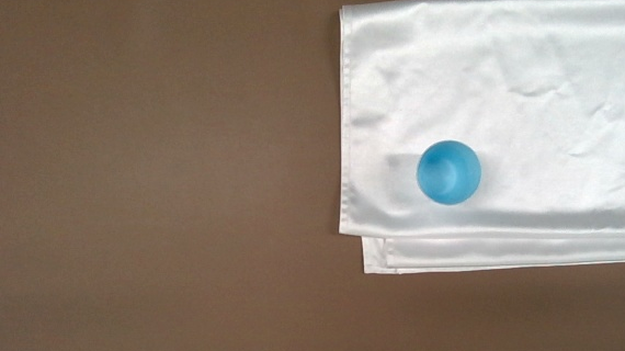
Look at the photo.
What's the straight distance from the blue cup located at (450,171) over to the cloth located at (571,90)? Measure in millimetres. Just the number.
232

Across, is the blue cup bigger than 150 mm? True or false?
false

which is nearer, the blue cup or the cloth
blue cup

